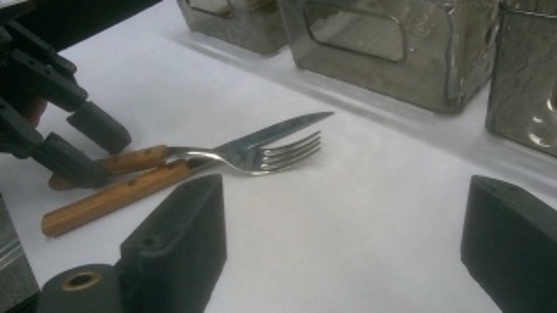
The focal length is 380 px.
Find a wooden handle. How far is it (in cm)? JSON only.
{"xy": [69, 217], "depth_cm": 23.7}
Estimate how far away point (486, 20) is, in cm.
21.4
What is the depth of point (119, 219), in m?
0.242
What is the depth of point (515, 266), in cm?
8.1
